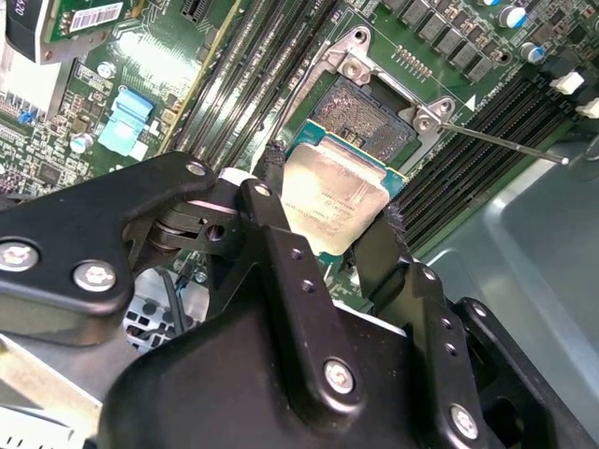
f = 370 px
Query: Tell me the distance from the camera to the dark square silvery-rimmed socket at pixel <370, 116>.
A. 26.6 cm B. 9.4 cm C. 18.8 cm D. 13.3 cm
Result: C.
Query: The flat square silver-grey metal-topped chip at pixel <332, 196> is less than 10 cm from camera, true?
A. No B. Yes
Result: A.
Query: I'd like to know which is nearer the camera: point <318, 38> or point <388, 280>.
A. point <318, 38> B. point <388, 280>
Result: B.
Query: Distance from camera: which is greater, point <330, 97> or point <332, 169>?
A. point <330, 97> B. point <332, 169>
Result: A.
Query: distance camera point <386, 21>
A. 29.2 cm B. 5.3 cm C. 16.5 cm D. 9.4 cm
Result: C.
